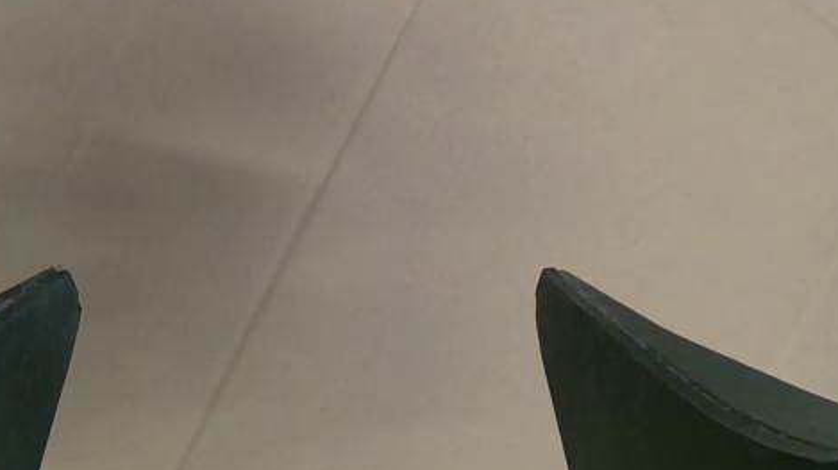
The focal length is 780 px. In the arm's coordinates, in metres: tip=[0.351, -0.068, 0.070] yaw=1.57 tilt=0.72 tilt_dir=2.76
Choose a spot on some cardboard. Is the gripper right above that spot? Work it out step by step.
Cardboard: pixel (304, 36)
Spot straight below the gripper: (244, 216)
Error right in the picture ≈ 0.016 m
Error up in the picture ≈ 0.046 m
Picture right, in the arm's axes = (cos(yaw), sin(yaw)) = (cos(1.57), sin(1.57)) = (0.001, 1.000)
Picture up, in the arm's axes = (-sin(yaw), cos(yaw)) = (-1.000, 0.001)
Move = error right × picture right + error up × picture up = 0.016 × (0.001, 1.000) + 0.046 × (-1.000, 0.001) = (-0.046, 0.016) m
Target = tip + move = (0.351, -0.068) + (-0.046, 0.016) = (0.305, -0.052) m
Distance to move = √((-0.046)² + 0.016²) = 0.049 m
Lined up (within 0.02 m)? 0.049 ≥ 0.02, so no
